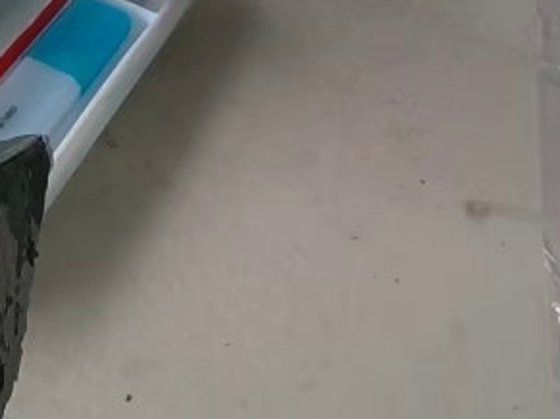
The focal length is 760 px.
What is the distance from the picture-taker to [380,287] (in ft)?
0.784

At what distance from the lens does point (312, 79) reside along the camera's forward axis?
0.940 feet

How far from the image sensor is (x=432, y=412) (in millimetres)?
219

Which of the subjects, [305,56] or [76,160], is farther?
[305,56]

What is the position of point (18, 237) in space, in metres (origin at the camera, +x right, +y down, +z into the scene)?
(-0.031, 0.003, 0.089)

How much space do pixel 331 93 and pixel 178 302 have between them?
0.357 ft

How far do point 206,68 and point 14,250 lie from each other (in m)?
0.196

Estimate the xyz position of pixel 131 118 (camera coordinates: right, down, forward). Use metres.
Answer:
(-0.050, -0.031, 0.253)

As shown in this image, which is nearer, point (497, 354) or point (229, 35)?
point (497, 354)

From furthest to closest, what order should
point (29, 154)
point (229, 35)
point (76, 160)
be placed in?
point (229, 35) > point (76, 160) > point (29, 154)

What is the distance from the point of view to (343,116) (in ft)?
0.918

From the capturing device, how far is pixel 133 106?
0.840 ft

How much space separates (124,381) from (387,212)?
10.5 centimetres

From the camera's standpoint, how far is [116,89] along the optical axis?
0.246m

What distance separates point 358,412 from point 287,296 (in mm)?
38

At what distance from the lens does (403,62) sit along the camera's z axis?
30.8 cm

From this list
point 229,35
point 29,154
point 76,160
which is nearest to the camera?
point 29,154

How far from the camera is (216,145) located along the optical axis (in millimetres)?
255

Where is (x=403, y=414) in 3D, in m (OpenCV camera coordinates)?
(0.033, 0.055, 0.216)

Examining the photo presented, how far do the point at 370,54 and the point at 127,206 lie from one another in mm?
127

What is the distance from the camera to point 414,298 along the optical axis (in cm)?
24.0

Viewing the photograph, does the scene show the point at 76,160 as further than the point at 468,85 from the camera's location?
No

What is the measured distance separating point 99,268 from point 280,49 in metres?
0.121
